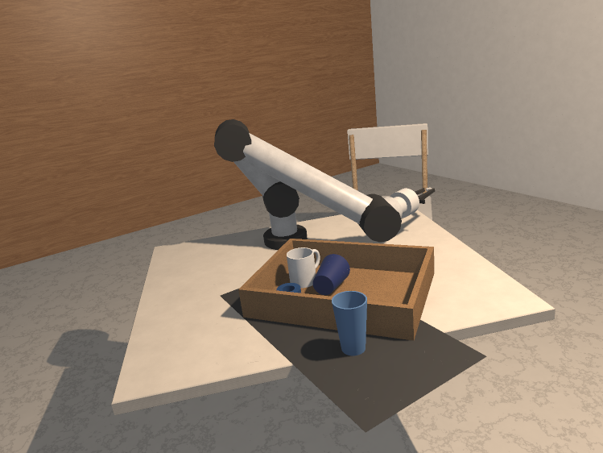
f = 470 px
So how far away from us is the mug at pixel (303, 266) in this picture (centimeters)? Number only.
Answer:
118.9
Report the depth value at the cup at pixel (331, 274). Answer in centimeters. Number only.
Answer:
113.1
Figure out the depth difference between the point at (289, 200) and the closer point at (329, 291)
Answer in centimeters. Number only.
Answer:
28.3
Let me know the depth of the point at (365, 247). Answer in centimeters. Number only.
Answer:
124.6
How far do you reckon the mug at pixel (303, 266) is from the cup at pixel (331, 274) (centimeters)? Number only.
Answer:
9.1
